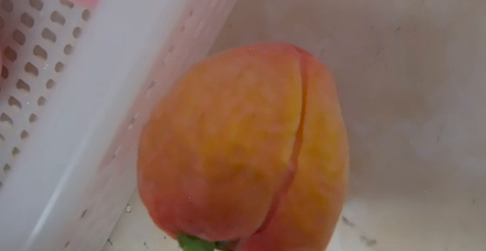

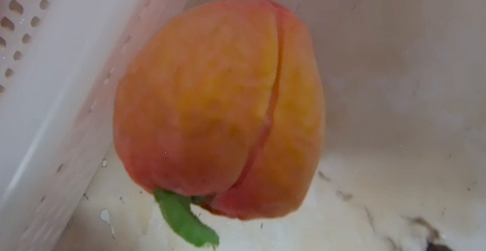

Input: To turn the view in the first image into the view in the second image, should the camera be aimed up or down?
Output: down
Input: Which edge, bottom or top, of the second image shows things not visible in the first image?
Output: bottom
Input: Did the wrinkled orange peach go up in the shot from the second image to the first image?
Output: no
